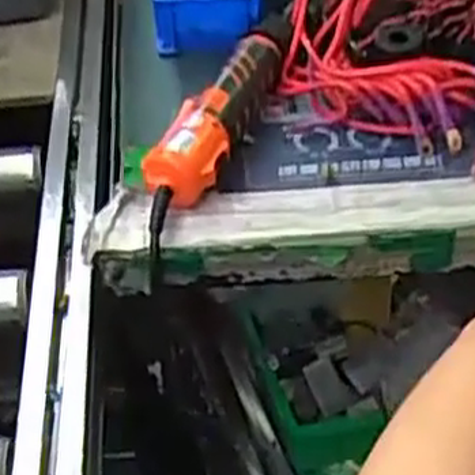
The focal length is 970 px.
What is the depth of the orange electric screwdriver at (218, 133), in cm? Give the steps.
Opposite edges: (290, 26), (149, 226)
Physical size across the view ≈ 18.4 cm
Apparent size = sqrt((290 - 149)^2 + (226 - 26)^2) = 245 px
Depth = focal length * physical size / apparent size = 970 * 18.4 / 245 = 72.8 cm
